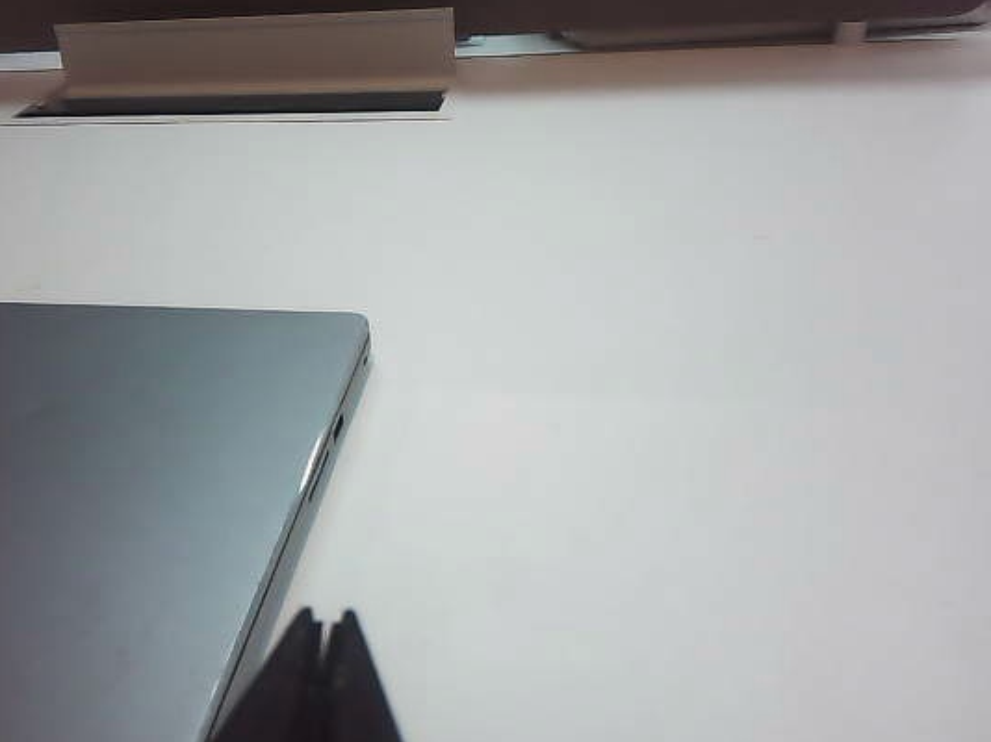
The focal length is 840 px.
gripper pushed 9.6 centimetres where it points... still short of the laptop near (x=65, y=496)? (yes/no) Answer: Yes.
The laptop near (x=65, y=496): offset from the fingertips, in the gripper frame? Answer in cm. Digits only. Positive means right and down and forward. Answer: -11.1, 12.2, 15.1
